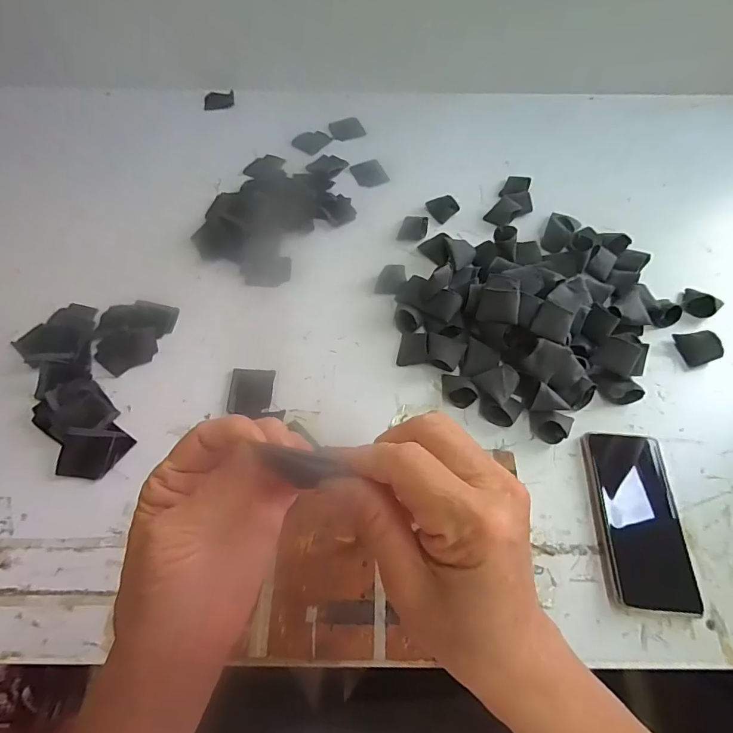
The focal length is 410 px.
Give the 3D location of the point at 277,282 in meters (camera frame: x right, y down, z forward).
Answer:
(-0.115, -0.110, 0.535)

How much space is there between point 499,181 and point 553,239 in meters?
0.140

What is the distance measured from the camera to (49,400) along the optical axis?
17.24 inches

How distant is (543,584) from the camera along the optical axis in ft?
1.227

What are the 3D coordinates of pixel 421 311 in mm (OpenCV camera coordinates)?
(66, -67, 500)

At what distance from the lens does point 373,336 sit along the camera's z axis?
1.645 feet

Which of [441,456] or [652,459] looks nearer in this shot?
[441,456]

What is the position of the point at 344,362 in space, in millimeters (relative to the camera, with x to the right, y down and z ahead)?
(-26, -5, 483)

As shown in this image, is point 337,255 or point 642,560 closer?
point 642,560

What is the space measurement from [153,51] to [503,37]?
0.659 m

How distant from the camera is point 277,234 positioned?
56.3 centimetres

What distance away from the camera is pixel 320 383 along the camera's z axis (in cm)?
46.9

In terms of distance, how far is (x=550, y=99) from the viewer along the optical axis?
0.784 m

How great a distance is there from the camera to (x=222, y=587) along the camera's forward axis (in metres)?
0.189

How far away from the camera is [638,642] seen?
0.351m

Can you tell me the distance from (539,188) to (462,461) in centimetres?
61.5

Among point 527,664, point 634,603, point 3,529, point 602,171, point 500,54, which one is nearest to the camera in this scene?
point 527,664

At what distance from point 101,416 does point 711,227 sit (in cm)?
83.8

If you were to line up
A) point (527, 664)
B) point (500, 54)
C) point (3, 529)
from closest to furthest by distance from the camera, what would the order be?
point (527, 664)
point (3, 529)
point (500, 54)

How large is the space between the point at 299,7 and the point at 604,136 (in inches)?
23.34

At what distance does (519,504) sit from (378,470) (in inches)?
2.14

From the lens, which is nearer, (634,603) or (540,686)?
(540,686)

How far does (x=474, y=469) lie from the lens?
16.1 centimetres
